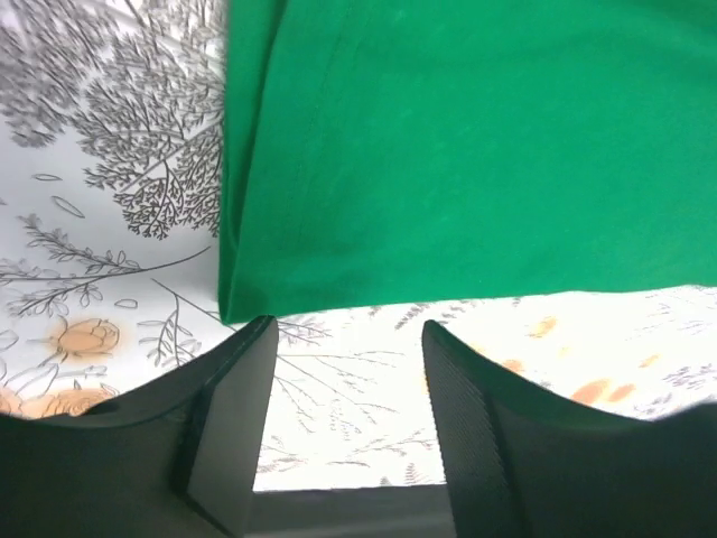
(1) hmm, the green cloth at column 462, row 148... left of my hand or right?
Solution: It's right for the green cloth.
